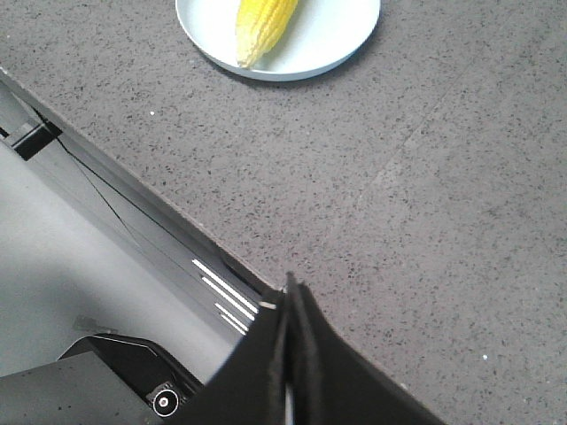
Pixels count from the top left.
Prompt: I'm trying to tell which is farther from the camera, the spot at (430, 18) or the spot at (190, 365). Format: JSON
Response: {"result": "spot at (190, 365)"}

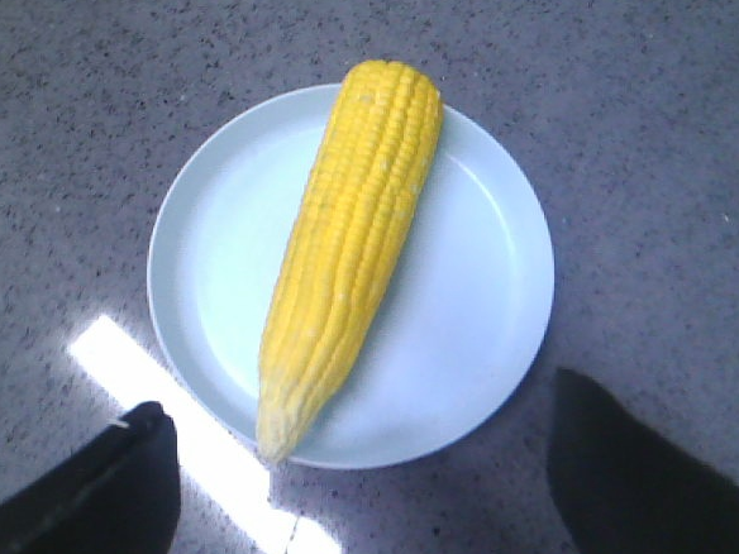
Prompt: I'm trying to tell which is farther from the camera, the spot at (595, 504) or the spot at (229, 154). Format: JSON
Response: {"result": "spot at (229, 154)"}

